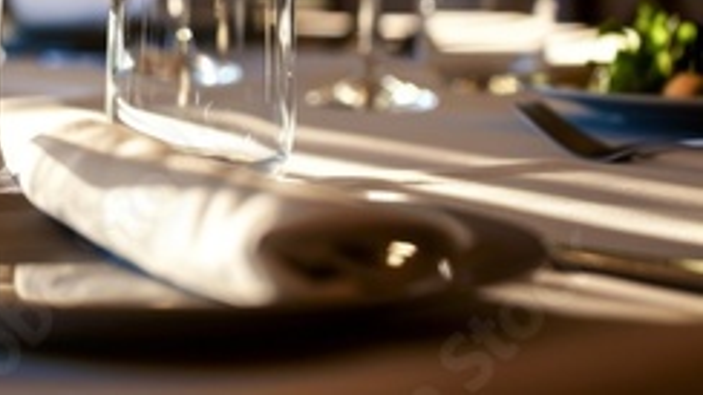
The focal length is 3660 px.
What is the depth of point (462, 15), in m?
1.718
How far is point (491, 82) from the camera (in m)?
1.707
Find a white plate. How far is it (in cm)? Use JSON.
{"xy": [99, 289], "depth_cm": 110.1}
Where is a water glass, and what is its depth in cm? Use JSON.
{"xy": [206, 27], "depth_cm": 130.9}
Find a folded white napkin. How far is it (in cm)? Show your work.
Location: (234, 226)
Edges: (15, 162), (453, 272)
Span in the image = √((453 − 15)² + (272 − 162)²) = 452 px
Physical span ≈ 13.4 cm
Depth = focal length × physical span ÷ span in the image = 3660 × 13.4 ÷ 452 = 108.5 cm
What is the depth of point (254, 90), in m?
1.290
